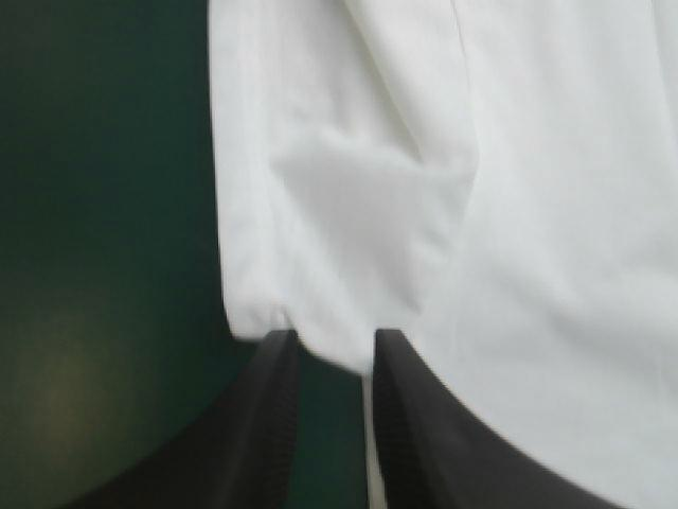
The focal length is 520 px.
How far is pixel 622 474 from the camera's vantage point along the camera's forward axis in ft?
0.690

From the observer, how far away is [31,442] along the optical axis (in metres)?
0.201

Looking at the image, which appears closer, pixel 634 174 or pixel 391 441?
pixel 391 441

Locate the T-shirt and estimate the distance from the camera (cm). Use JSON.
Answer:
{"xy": [350, 203], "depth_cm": 20.7}

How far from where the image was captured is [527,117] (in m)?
0.233

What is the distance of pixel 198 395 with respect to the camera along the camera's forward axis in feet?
0.664

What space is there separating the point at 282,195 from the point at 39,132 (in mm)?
101

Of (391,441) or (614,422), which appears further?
(614,422)

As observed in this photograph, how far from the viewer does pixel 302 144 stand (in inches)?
8.35

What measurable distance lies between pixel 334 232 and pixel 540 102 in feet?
0.369

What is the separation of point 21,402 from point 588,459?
0.222m

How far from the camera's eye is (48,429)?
20.2 cm

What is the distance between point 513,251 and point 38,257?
0.620 feet

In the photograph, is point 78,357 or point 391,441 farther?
point 78,357

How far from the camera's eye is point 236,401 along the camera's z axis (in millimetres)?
85

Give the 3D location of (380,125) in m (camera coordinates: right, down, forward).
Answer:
(0.019, -0.042, 0.215)

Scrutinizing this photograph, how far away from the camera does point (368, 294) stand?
0.664 feet

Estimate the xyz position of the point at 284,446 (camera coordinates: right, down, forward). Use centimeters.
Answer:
(-0.9, 4.0, 9.7)
